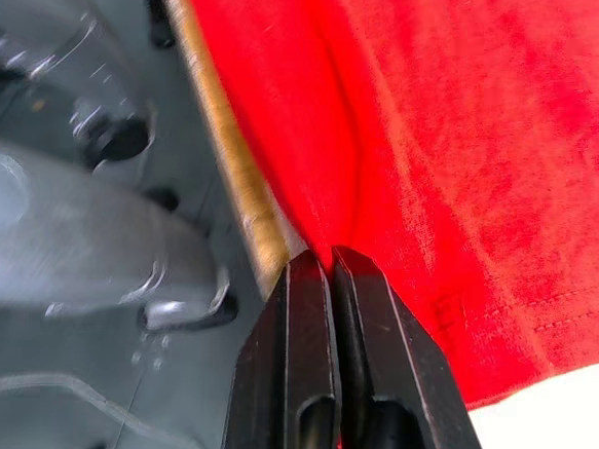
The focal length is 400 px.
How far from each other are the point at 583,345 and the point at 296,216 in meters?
0.080

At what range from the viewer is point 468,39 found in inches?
5.43

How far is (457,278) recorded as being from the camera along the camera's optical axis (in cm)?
10.6

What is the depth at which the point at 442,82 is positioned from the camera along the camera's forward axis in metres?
0.130

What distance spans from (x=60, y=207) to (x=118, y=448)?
2.072 feet

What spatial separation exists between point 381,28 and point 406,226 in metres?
0.071

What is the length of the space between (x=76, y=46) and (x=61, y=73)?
0.145 ft

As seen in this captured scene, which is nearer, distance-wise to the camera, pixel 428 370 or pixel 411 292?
pixel 428 370

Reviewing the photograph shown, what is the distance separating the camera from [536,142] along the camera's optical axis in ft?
0.411

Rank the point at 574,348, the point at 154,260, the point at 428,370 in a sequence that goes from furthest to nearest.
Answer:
the point at 154,260 > the point at 574,348 > the point at 428,370

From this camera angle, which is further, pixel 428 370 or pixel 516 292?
pixel 516 292

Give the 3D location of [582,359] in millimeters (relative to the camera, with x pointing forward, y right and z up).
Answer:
(99, 71, -34)

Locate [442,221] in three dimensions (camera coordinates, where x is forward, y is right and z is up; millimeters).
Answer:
(112, 40, 1)

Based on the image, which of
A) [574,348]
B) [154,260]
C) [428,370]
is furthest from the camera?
[154,260]

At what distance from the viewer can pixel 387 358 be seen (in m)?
0.063

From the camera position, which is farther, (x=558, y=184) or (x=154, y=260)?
(x=154, y=260)

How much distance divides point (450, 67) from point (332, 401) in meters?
0.117

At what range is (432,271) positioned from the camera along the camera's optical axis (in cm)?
10.6

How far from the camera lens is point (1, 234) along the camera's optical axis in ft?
0.815

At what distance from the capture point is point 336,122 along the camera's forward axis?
0.395 ft

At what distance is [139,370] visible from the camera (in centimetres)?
77.7

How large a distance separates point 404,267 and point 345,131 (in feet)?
0.144

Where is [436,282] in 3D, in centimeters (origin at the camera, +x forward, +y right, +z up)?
(10.6, 3.6, -1.5)
